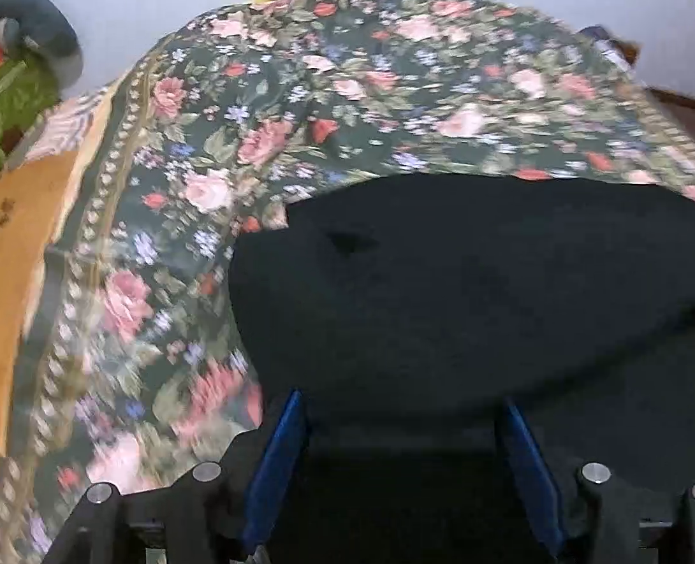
1. Is the floral bedspread at column 336, row 95 at less than 550 mm from the camera?
[a] No
[b] Yes
b
2. The black garment at column 504, row 292 is how far from the camera?
[a] 153 mm
[b] 76 mm
[c] 38 mm
a
3. how far away is pixel column 424, row 148 from the camera in this shot
[a] 193 mm
[b] 640 mm
[c] 288 mm
[d] 429 mm
c
4. What's the z-distance of pixel column 113, row 347 from the camera?
[a] 165 mm
[b] 281 mm
b
5. Which object, pixel column 253, row 106 or pixel column 112, row 240, has more distance to the camera?
[a] pixel column 112, row 240
[b] pixel column 253, row 106
b
6. What distance separates pixel column 632, row 141 from the camera?
[a] 1135 mm
[b] 253 mm
[c] 536 mm
[d] 2406 mm
b
